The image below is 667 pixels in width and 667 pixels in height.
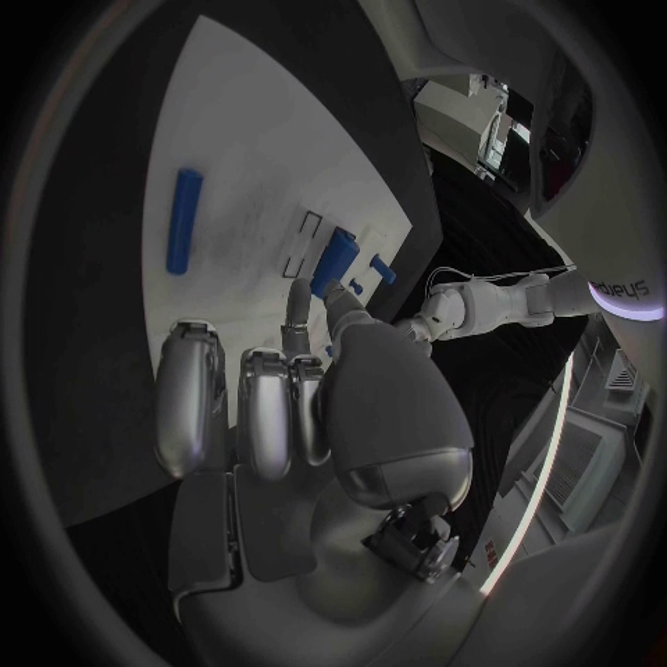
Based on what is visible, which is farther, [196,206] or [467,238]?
[467,238]

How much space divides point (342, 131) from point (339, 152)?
1.6cm

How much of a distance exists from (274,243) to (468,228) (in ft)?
4.971

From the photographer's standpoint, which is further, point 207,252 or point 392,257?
point 392,257

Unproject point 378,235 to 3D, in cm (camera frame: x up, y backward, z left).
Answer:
(11.7, -26.1, -7.6)

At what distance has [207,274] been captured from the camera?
4.86 inches

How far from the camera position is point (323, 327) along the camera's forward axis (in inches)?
12.47

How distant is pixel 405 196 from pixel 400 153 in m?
0.072

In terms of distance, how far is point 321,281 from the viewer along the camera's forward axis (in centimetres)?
19.3

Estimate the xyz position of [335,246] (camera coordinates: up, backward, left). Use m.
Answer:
(0.067, -0.175, -0.007)

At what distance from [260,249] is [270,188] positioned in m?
0.043

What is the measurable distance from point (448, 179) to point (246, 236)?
1.590 metres

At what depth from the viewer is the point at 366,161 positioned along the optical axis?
16.2 cm

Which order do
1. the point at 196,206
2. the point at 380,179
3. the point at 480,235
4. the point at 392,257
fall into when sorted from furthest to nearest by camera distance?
the point at 480,235 → the point at 392,257 → the point at 380,179 → the point at 196,206

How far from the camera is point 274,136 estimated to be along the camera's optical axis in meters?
0.096

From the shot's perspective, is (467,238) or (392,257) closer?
(392,257)

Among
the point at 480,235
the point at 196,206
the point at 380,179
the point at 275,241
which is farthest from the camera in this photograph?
the point at 480,235

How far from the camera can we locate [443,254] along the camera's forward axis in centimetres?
120.5

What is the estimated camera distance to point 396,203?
0.246 meters

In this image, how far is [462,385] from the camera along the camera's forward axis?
0.954 m

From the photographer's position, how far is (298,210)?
14.7 cm

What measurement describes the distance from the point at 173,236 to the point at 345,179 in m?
0.152

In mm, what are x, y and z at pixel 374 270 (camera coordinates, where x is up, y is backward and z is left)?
(90, -324, -83)
